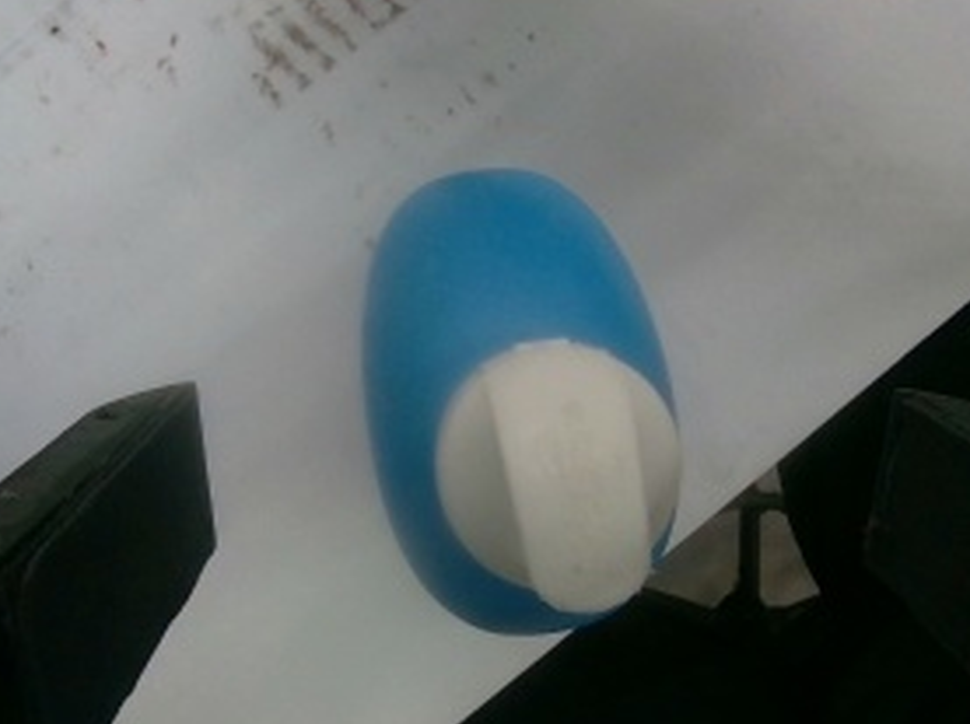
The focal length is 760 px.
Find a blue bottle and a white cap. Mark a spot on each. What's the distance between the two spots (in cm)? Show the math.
Blue bottle: at (516, 375), depth ~ 9.9 cm
White cap: at (558, 445), depth ~ 9.3 cm
Gap across the image ~ 1.0 cm
Depth gap = 9.9 - 9.3 = 0.6 cm
Total distance = sqrt(gap across the image**2 + depth gap**2) = sqrt(1.0**2 + 0.6**2) = 1.2 cm
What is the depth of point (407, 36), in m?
0.28
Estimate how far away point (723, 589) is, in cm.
88.9
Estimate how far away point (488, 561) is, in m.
0.10
